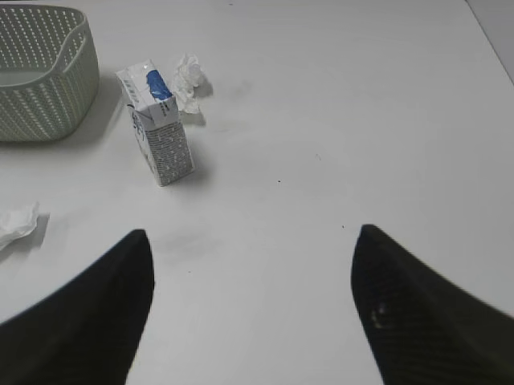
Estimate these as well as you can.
To reach the basket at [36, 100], the hand has to go left.
For the fingertips to be even with the basket, the arm must advance 11.5in.
